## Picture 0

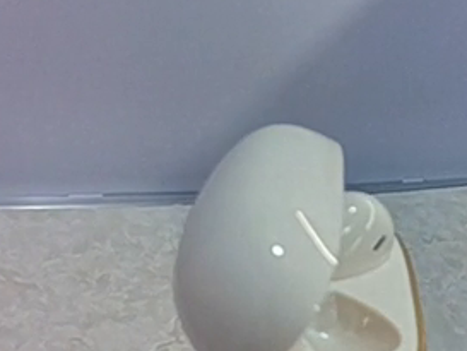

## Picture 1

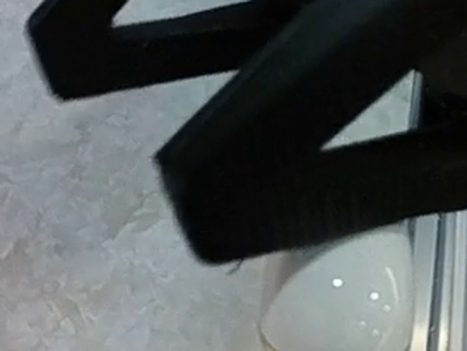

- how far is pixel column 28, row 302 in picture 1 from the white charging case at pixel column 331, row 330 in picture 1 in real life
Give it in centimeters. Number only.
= 37
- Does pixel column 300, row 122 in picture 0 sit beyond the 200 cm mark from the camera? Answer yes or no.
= No
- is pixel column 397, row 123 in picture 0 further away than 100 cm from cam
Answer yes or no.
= No
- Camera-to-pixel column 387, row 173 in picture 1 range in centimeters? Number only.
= 7
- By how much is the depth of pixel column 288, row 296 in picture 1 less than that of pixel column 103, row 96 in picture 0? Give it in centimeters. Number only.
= 58
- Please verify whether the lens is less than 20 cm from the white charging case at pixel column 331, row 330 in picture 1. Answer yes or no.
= Yes
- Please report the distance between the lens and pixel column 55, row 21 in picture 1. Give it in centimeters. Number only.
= 9
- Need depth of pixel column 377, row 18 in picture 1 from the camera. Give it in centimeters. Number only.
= 5
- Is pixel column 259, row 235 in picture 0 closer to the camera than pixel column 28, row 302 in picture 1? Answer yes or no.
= Yes
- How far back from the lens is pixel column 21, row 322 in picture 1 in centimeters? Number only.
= 38
